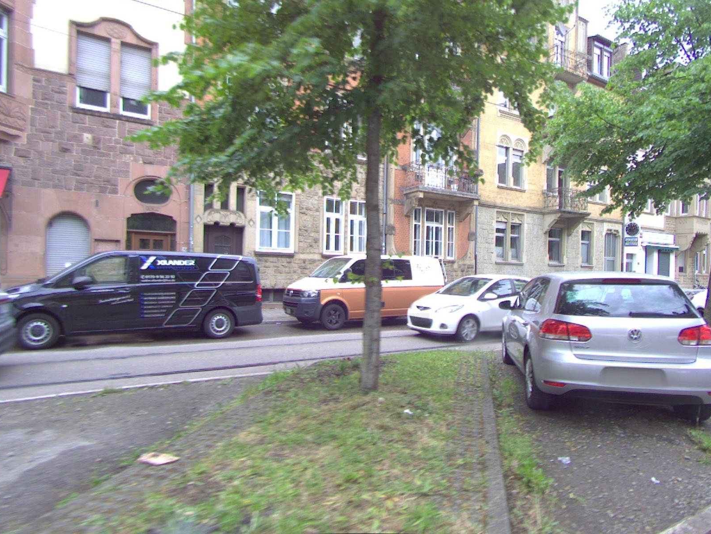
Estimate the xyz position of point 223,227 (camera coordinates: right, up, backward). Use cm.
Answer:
(-434, 125, -1456)

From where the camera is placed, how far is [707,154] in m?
7.37

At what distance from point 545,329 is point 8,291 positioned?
6458 mm

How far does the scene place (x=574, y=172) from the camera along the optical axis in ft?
28.7

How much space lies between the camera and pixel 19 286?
5819mm

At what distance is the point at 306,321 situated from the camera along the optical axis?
39.1 feet

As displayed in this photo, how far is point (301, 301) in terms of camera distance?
36.1 ft

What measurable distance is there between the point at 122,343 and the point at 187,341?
43.4 inches

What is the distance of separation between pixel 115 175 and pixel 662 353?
13542mm

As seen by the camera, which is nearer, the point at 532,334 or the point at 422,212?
the point at 532,334

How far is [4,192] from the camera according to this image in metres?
11.6

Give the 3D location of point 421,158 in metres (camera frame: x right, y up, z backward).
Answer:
(0.71, 1.11, -4.64)

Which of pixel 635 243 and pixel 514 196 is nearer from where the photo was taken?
pixel 514 196

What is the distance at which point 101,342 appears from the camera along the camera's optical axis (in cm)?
832

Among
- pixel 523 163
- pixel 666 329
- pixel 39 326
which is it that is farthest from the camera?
pixel 39 326

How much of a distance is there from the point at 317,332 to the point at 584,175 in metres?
6.95

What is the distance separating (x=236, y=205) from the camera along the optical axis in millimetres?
14520

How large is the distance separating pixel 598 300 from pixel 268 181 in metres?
4.08

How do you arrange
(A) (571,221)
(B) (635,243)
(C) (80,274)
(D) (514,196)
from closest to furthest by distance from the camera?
(C) (80,274), (D) (514,196), (A) (571,221), (B) (635,243)

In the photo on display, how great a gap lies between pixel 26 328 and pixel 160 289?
3.31 meters

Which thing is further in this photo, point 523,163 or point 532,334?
point 523,163

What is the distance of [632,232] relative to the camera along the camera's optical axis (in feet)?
86.2

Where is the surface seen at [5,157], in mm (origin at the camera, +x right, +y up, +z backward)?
(-9018, 2704, -11573)
